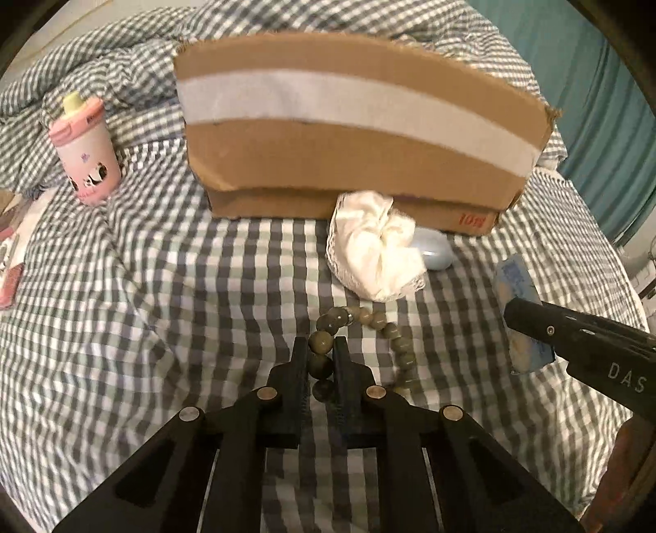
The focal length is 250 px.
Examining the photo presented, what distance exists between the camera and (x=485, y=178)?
0.151 meters

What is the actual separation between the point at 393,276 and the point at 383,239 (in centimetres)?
2.8

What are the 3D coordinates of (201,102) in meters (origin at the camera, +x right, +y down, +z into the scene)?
(-0.068, -0.103, 0.108)

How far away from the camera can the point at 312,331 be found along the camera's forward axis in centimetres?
16.0

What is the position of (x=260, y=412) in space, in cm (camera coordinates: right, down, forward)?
(-1.7, 3.9, 6.6)

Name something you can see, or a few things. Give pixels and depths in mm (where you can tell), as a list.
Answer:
- white scrunchie (373,250): 157 mm
- bead bracelet (393,332)
- pink cup (85,159)
- pale blue oval case (435,254): 190 mm
- cardboard box (349,135): 132 mm
- bed (123,287): 158 mm

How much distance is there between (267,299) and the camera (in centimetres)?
16.8

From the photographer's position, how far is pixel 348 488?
105mm

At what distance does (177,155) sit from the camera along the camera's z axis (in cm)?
27.2

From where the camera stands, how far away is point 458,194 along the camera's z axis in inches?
6.52

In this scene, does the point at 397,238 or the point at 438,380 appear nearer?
the point at 438,380

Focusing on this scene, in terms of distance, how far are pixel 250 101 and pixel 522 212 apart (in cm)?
33.9

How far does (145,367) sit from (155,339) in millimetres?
21

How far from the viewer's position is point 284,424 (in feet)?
0.208

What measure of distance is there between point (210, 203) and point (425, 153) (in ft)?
0.554

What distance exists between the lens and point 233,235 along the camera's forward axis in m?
0.196

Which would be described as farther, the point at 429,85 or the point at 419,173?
the point at 419,173

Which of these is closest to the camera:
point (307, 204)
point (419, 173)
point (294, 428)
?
point (294, 428)
